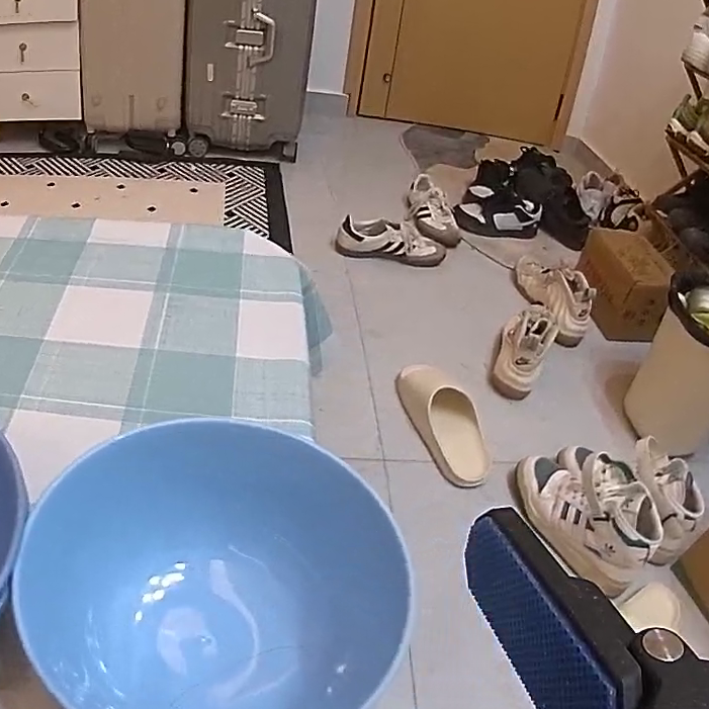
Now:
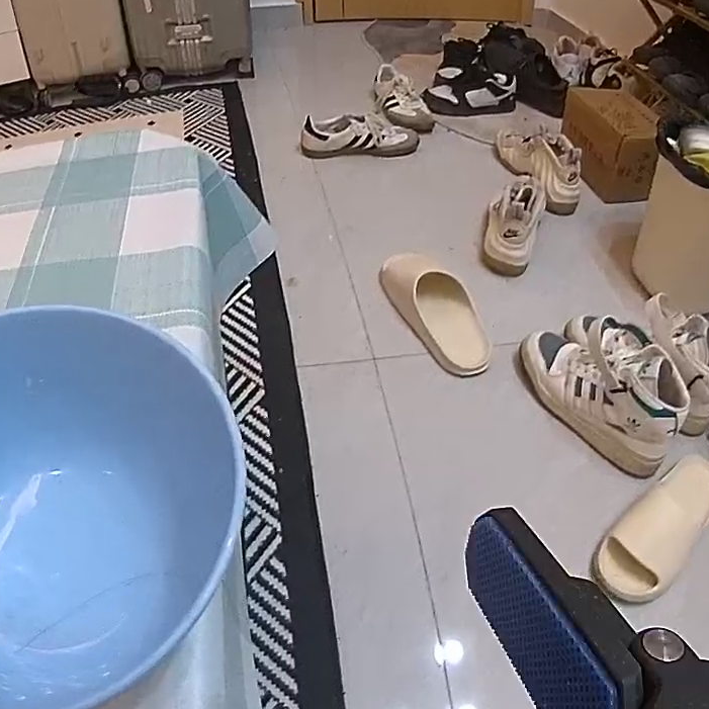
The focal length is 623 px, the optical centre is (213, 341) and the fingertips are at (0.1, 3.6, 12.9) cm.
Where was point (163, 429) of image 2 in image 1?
[332, 537]
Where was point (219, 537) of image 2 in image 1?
[394, 629]
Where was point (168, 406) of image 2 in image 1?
[336, 520]
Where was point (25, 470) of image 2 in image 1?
[203, 550]
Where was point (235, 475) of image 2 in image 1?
[405, 586]
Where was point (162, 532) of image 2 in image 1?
[316, 615]
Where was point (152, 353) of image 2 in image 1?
[328, 476]
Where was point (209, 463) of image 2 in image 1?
[374, 570]
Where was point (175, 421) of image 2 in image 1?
[345, 533]
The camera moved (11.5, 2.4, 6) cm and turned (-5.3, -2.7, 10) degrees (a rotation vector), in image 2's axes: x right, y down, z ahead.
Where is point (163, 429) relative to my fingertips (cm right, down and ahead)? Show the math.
In image 1: (332, 537)
Lens distortion: small
With the camera's turn undone = (332, 537) rotated by (5.3, 2.7, -10) degrees = (387, 452)
Shift in x = 387 − 163 = 224 px
Pixels from centre = 387 − 213 = 174 px
Depth = (focal length × move right − pixels from centre × move ahead) ÷ shift = (623 × 11.5 − 174 × 6) ÷ 224 = (7164.5 − 1044) ÷ 224 = 6120.5 ÷ 224 = 27.3 cm
Right of the camera = (x − centre x) × depth ÷ focal length = (163 − 213) × 27.3 ÷ 623 = -2.2 cm
Down from the camera = (y − centre y) × depth ÷ focal length = (429 − 341) × 27.3 ÷ 623 = 3.9 cm
Offset = (right, down, depth) − fingertips = (-2.2, 3.9, 27.3) − (0.1, 3.6, 12.9) = (-2.3, 0.3, 14.4) cm
Between the fingers? no
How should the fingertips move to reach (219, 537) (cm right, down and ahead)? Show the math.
In image 1: (394, 629)
Lens distortion: too large to triangulate
Depth by eye ≈ 20.7 cm
Right of the camera ≈ 0.2 cm
Down from the camera ≈ 6.7 cm
Offset = (right, down, depth) − fingertips = (0.2, 6.7, 20.7) − (0.1, 3.6, 12.9) = (0.1, 3.1, 7.8) cm
Between the fingers? no
